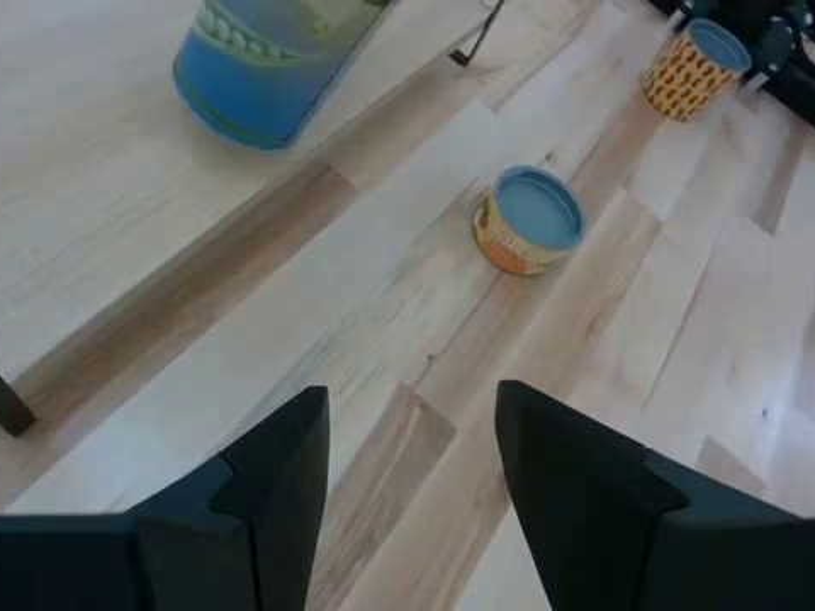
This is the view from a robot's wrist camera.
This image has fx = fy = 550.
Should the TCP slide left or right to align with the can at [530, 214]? Right
